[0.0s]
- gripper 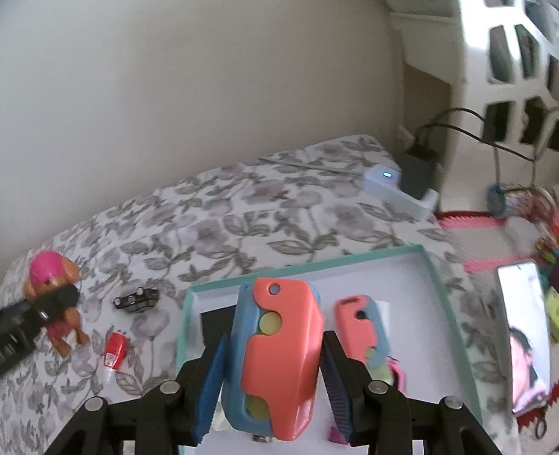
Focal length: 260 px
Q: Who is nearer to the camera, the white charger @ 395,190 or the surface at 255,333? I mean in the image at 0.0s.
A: surface at 255,333
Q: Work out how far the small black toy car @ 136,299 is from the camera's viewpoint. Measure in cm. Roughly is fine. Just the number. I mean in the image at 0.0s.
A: 32
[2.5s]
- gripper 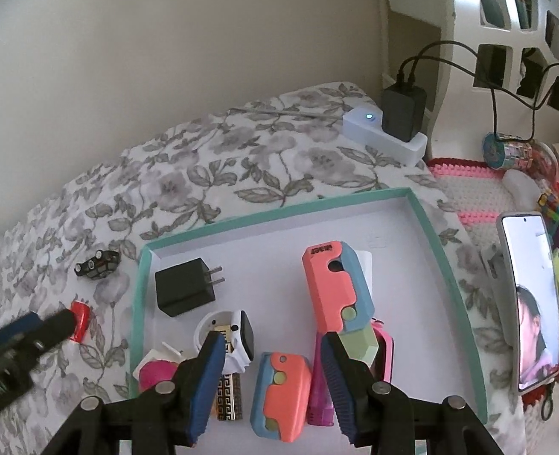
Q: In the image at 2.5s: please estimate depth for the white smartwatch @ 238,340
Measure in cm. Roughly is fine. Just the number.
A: 17
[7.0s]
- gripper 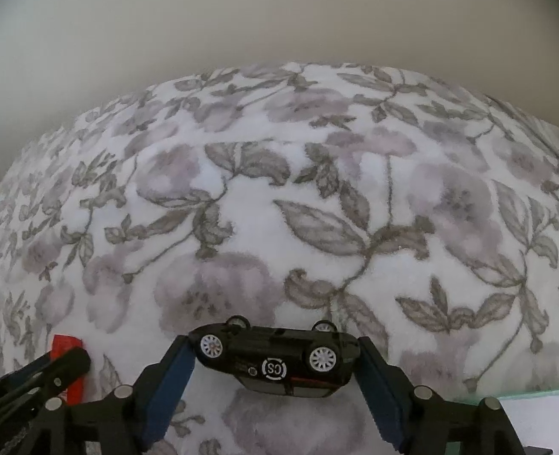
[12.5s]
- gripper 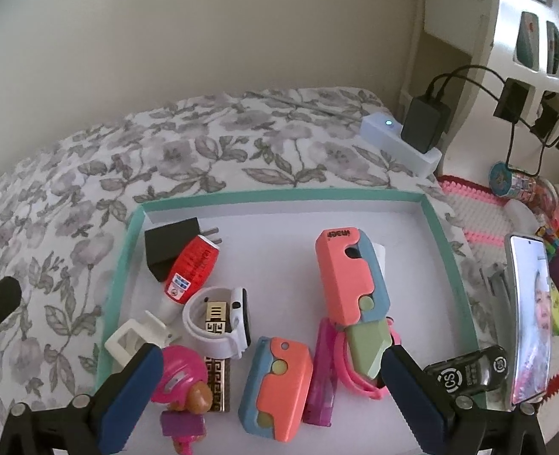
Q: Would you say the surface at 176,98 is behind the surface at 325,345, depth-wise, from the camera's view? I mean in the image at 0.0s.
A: yes
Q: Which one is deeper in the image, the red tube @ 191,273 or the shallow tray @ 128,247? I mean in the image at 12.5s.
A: shallow tray
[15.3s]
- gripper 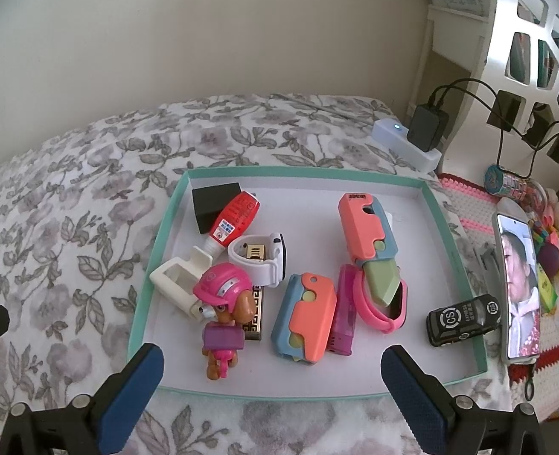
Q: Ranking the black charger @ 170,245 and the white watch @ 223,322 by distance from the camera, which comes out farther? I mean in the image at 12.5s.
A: black charger
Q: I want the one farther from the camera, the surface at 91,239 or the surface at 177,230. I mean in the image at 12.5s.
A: surface at 91,239
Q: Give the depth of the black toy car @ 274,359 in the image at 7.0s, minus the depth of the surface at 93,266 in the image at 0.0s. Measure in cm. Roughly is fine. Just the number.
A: -34
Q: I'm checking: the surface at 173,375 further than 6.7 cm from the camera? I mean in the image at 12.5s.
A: yes
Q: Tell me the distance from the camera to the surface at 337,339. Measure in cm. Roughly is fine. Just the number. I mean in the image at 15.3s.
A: 19
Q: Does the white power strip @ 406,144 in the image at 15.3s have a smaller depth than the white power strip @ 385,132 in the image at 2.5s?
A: no
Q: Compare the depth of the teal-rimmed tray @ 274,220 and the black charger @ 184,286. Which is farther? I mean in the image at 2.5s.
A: teal-rimmed tray
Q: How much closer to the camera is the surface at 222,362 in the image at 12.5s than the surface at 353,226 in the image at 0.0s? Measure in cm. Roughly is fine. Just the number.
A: 20
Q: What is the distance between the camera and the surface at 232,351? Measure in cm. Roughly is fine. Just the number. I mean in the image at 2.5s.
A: 17
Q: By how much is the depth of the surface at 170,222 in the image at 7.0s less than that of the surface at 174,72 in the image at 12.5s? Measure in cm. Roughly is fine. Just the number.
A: 26
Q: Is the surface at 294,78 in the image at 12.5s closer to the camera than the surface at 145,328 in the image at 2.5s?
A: no
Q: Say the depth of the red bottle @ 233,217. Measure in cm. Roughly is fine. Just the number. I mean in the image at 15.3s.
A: 23
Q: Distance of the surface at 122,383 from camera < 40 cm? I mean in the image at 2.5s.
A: yes
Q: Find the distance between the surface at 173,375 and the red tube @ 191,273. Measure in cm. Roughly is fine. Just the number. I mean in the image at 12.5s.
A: 8
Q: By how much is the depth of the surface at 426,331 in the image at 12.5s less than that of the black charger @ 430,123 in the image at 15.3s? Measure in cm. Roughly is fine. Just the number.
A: 12
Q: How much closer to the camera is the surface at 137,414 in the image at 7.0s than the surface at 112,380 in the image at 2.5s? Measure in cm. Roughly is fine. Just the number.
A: 15
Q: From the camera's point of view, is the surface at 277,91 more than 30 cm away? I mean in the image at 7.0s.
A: no
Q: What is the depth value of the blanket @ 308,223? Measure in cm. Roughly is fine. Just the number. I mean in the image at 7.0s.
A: 15
